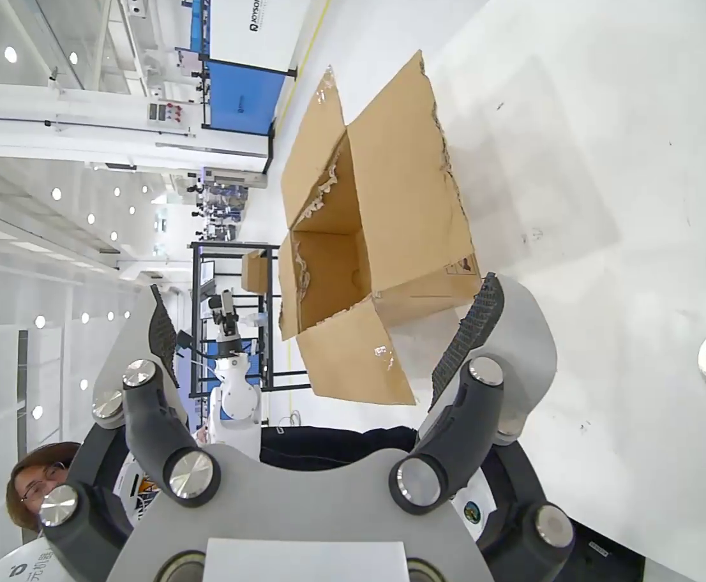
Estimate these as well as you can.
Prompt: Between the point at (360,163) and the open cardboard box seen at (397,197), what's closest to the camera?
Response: That would be the open cardboard box seen at (397,197).

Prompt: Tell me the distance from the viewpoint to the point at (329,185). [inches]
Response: 19.8 inches from the camera.

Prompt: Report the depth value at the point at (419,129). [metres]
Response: Depth: 0.291 metres.

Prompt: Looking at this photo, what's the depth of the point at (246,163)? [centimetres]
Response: Roughly 467.5 centimetres from the viewpoint.

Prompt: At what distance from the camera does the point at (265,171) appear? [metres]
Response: Somewhere near 5.030 metres.

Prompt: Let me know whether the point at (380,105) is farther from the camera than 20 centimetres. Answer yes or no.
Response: yes

